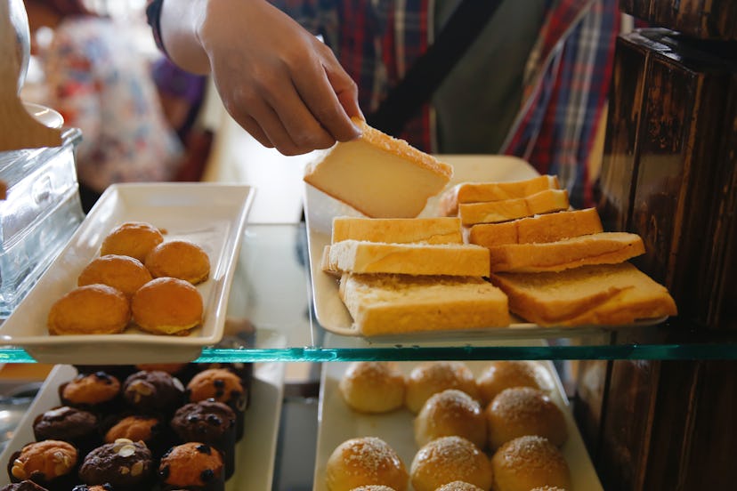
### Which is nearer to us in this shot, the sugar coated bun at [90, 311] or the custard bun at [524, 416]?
The sugar coated bun.

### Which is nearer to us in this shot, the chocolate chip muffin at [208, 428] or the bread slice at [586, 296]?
The bread slice.

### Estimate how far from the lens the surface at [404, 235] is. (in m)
0.706 m.

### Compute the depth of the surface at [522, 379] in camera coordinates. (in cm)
87.4 cm.

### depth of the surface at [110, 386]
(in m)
0.819 m.

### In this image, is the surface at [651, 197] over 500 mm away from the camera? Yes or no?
Yes.

